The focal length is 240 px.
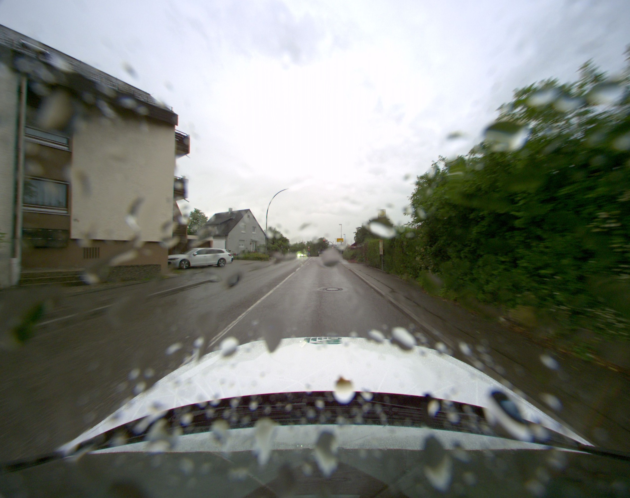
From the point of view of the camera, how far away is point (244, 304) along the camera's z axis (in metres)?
6.61

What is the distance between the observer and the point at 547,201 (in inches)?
146

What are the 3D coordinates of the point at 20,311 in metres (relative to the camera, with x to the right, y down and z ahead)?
(-7.00, 1.48, 5.52)

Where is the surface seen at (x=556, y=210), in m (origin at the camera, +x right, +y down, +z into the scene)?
(3.50, -0.54, 3.47)

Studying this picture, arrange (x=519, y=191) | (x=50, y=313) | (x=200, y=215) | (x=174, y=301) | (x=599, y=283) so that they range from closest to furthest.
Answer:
(x=599, y=283) < (x=519, y=191) < (x=50, y=313) < (x=174, y=301) < (x=200, y=215)

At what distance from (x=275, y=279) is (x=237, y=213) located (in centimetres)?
3513

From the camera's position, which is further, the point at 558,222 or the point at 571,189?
the point at 558,222

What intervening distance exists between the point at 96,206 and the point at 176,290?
594 cm

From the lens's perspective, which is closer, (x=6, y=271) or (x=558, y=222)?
(x=558, y=222)

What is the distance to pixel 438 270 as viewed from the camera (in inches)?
300

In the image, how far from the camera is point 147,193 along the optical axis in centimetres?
1226

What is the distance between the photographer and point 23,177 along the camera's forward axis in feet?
26.2

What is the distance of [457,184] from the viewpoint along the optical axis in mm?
5354

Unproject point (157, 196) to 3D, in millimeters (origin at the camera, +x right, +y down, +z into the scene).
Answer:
(-8669, -2679, 12604)

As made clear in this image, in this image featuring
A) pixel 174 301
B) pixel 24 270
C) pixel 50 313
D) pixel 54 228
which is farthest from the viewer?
pixel 54 228

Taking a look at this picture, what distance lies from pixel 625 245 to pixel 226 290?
381 inches

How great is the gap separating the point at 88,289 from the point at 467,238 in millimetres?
11672

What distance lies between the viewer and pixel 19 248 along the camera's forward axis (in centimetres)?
791

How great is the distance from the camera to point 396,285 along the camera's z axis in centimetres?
900

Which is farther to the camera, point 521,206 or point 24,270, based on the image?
point 24,270

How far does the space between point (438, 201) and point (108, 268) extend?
40.3 feet

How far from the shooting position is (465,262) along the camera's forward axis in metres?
5.70

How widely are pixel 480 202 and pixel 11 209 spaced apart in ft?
45.4
